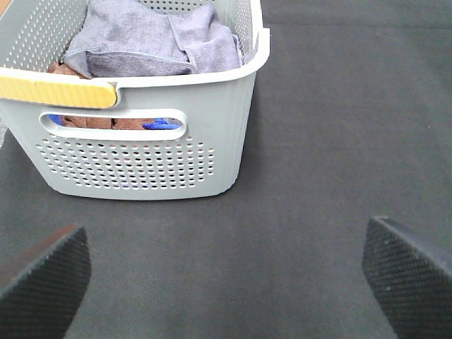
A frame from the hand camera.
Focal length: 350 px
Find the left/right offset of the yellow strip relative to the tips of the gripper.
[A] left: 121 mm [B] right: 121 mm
[A]
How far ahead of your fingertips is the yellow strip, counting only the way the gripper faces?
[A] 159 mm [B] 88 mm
[A]
